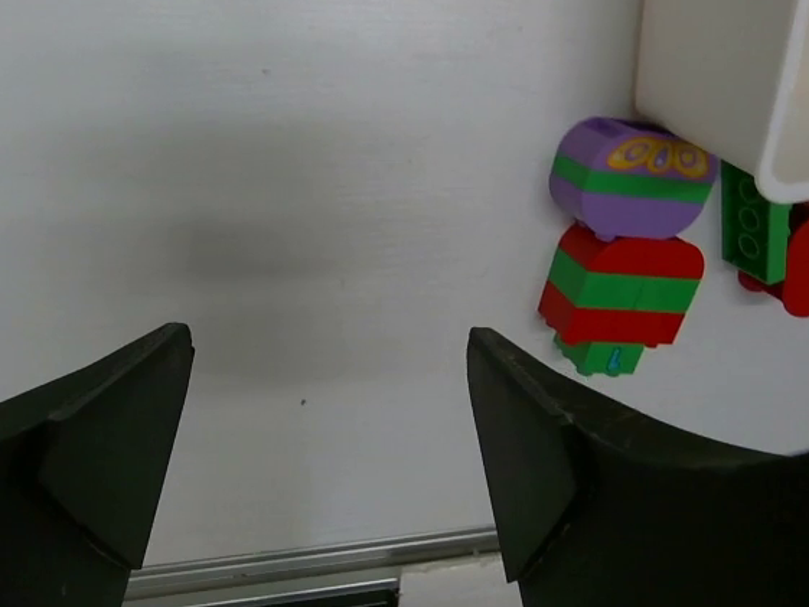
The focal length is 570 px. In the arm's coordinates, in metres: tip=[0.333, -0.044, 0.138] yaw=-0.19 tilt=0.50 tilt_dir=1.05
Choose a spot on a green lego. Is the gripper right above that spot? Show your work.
Green lego: at (756, 225)
Where the gripper would land: (290, 203)
Error right in the picture: about 0.230 m
Error up in the picture: about -0.015 m
Picture right, in the arm's axes = (cos(yaw), sin(yaw)) = (cos(-0.19), sin(-0.19)) = (0.982, -0.189)
Picture up, in the arm's axes = (-sin(yaw), cos(yaw)) = (0.189, 0.982)
Move = error right * picture right + error up * picture up = 0.230 * (0.982, -0.189) + (-0.015) * (0.189, 0.982) = (0.223, -0.058) m
New position = tip + move = (0.333, -0.044) + (0.223, -0.058) = (0.556, -0.102) m
Length of the move = sqrt(0.223^2 + (-0.058)^2) = 0.230 m
Lined up (within 0.02 m)? 0.230 >= 0.02, so no
